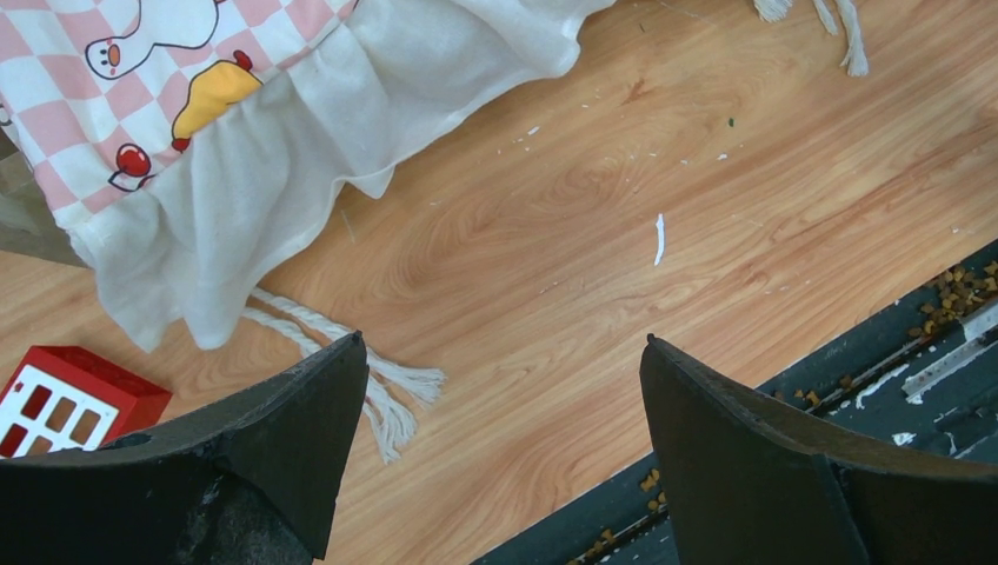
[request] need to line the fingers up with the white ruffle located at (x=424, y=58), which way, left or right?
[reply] Left
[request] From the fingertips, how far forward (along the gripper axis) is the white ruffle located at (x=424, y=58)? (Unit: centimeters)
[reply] 13.9 centimeters
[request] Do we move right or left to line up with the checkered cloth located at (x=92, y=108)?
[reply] Left
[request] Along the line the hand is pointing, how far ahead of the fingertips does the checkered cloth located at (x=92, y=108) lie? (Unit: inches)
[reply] 3.6 inches
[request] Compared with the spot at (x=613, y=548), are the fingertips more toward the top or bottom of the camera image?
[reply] Top
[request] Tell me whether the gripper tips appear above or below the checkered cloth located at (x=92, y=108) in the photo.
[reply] Below
